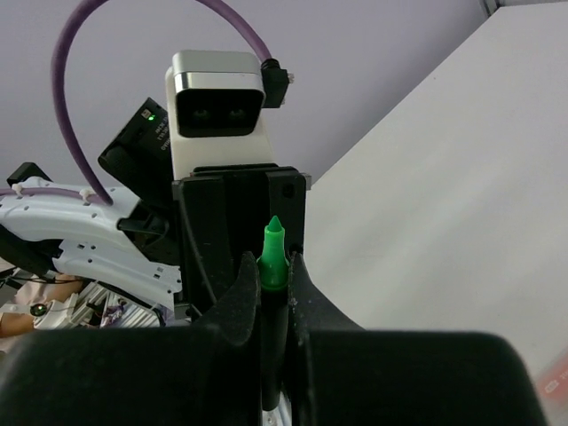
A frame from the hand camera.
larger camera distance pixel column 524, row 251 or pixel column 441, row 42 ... Pixel column 441, row 42.
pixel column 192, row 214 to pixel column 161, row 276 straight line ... 327 mm.
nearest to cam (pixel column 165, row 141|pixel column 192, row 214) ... Pixel column 192, row 214.
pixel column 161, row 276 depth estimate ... 465 mm.
